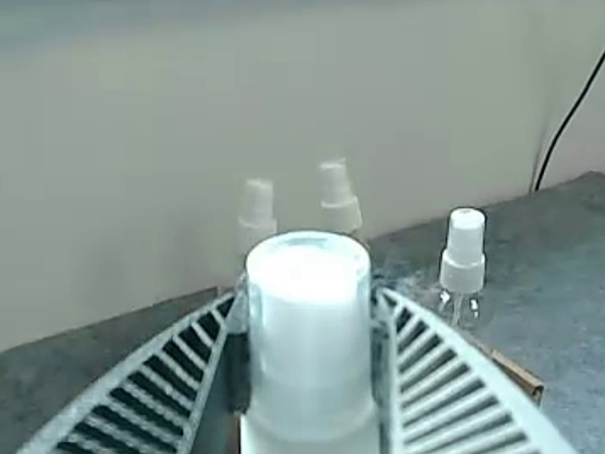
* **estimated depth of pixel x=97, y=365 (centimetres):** 51.3
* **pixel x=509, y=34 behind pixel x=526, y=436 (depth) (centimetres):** 55.5
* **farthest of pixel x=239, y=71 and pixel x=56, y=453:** pixel x=239, y=71
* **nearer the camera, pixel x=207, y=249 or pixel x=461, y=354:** pixel x=461, y=354
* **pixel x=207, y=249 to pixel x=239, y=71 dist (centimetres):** 13.6
